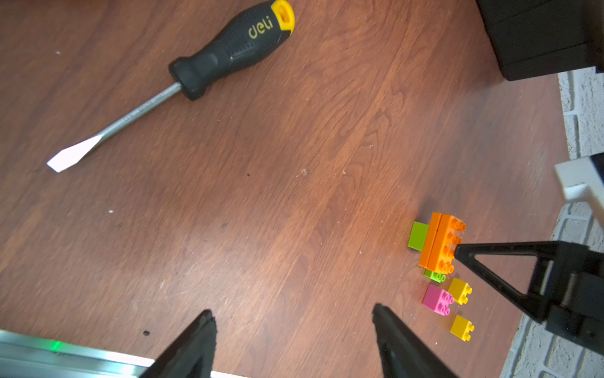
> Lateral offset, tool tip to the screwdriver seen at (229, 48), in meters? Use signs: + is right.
-0.042
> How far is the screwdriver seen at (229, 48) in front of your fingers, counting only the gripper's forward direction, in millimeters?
89
